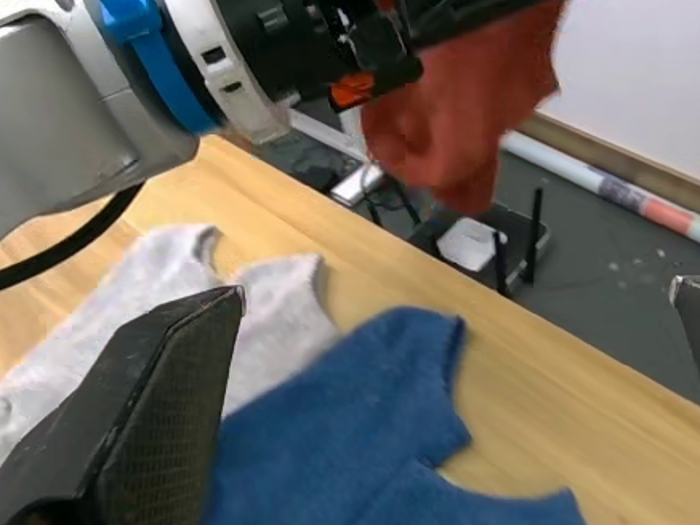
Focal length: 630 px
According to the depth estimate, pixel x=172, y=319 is 84 millimeters from the camera.
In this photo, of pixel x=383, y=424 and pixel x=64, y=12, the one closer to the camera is pixel x=64, y=12.
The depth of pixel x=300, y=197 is 442 millimeters.
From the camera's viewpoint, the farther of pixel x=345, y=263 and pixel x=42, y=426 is pixel x=345, y=263.
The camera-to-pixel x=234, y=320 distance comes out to 103 millimeters.
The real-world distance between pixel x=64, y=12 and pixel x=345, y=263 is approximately 252 millimeters.
